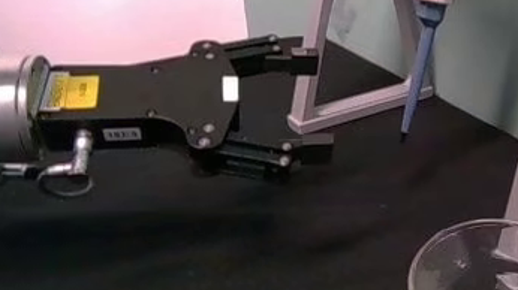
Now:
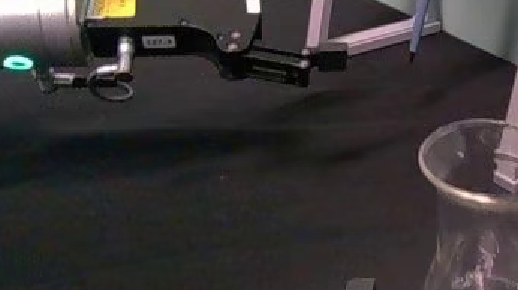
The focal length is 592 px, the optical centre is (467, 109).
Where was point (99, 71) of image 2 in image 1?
[50, 170]
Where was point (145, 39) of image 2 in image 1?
[107, 132]
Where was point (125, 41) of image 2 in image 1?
[82, 135]
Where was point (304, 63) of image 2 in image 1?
[284, 160]
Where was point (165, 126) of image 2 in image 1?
[133, 208]
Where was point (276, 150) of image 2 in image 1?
[253, 239]
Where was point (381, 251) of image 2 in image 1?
out of view
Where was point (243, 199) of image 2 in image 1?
out of view
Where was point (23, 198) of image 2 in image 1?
out of view
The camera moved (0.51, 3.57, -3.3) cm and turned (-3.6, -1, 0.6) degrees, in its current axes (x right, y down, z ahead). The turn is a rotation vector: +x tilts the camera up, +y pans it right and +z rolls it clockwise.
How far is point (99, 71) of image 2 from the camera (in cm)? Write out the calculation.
Match in image 1: (50, 170)
Lens distortion: too large to triangulate
Depth by eye ≈ 32.8 cm
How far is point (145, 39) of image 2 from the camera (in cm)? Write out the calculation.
Match in image 1: (107, 132)
Lens distortion: small
With the camera's turn undone = (107, 132) rotated by (3.6, 1, -0.6) degrees = (121, 98)
Disparity in y = 98 − 39 = 59 px
Pixels from centre = 98 − 109 = -11 px
Depth = (focal length × move down − pixels from centre × move ahead) ÷ disparity = (592 × 3.57 − (-11) × (-3.3)) ÷ 59 = (2113.44 − 36.3) ÷ 59 = 2077.14 ÷ 59 = 35.2 cm
